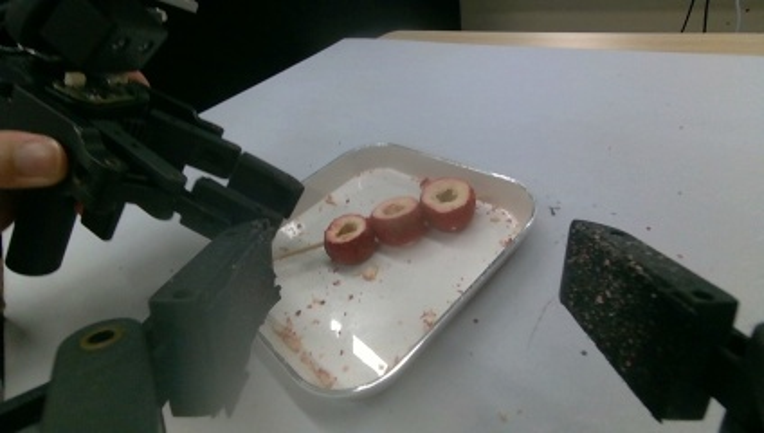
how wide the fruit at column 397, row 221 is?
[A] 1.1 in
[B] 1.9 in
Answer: A
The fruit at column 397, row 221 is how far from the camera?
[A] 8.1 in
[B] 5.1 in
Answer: A
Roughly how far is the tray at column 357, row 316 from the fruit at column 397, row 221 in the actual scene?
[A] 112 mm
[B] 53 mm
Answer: B
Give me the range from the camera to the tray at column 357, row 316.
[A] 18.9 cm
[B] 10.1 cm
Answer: A
